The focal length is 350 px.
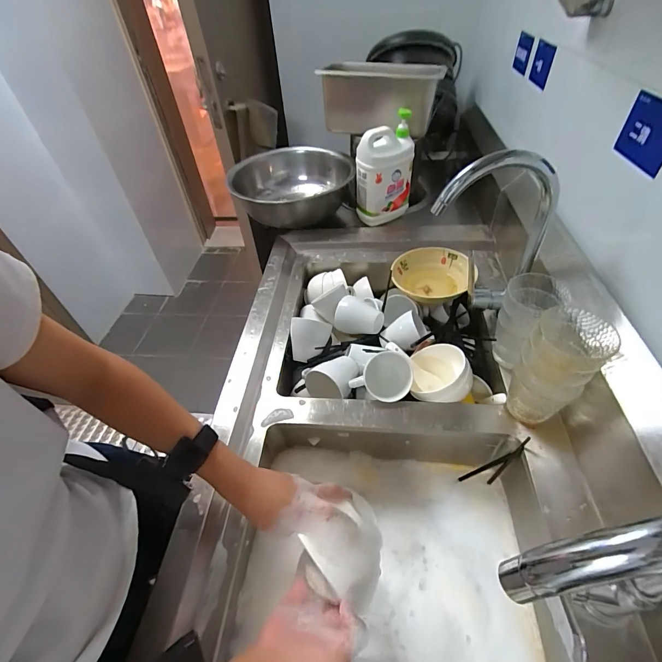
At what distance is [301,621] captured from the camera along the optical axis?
359mm

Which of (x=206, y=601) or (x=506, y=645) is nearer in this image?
(x=206, y=601)

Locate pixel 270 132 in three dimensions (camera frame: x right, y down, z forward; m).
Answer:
(-0.212, -0.697, 1.239)

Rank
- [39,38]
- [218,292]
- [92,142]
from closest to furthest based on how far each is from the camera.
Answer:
1. [39,38]
2. [92,142]
3. [218,292]

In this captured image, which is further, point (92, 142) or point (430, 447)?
point (92, 142)

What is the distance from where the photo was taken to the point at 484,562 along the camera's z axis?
53.8 cm

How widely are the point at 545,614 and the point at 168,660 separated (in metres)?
0.49

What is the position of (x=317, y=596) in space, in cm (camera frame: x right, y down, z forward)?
(-1.6, 29.7, 39.4)

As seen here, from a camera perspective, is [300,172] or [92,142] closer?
[300,172]

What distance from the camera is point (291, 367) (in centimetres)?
70.5

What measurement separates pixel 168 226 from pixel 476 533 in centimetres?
230.5

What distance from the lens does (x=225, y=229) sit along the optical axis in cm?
236.2

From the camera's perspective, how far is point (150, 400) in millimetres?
381

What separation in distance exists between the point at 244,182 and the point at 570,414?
98.3cm

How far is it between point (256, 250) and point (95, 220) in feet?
2.61

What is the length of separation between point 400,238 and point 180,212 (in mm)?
1782

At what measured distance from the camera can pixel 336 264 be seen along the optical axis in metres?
0.90

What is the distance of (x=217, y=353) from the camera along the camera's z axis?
184.5 cm

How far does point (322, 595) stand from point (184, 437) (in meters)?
0.23

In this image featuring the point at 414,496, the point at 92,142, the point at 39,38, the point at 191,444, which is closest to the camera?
the point at 191,444

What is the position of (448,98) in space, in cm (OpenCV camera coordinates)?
(36.1, -71.7, 108.8)

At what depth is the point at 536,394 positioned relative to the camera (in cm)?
48.2

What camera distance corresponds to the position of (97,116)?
1742 millimetres
